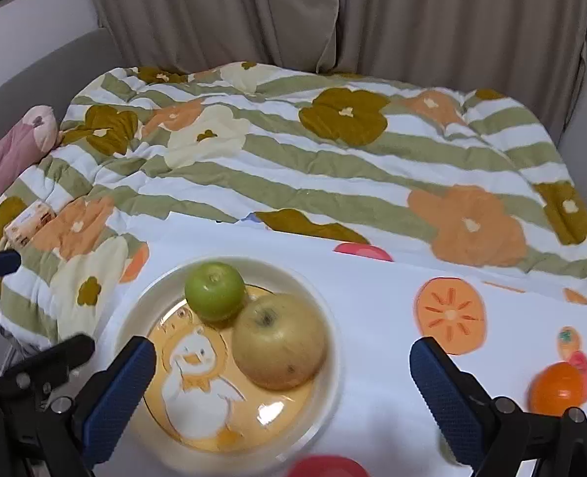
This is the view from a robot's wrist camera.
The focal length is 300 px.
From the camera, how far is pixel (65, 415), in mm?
52mm.

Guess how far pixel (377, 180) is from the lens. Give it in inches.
25.5in.

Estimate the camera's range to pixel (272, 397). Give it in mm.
219mm.

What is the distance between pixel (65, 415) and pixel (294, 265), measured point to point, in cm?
26.5cm.

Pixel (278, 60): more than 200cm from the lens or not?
No.

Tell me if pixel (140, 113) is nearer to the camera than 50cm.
No.

